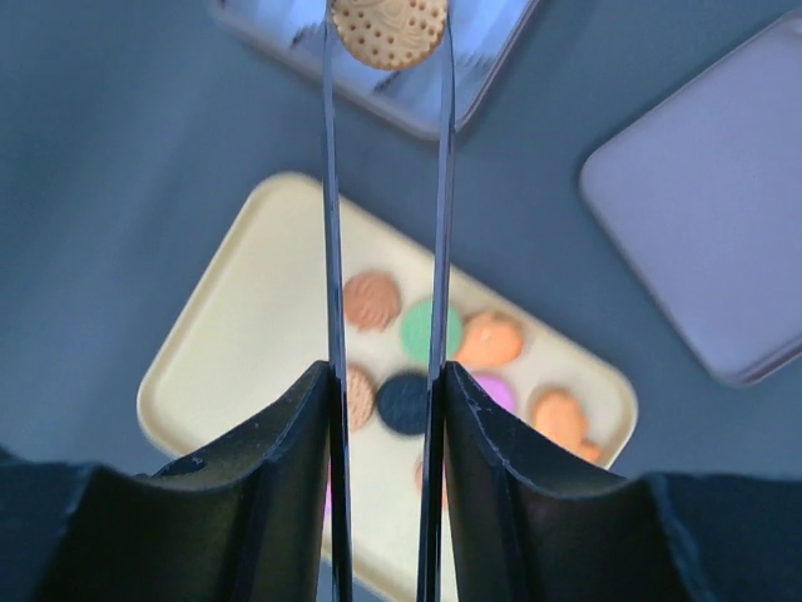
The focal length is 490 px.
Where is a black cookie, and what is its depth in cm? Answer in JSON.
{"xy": [402, 398], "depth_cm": 33.6}
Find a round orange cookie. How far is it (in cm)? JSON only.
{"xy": [558, 417], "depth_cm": 32.3}
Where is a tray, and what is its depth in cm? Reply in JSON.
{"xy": [248, 331], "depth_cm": 35.5}
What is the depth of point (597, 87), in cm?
33.0
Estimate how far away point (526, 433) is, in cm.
9.2
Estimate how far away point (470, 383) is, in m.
0.124
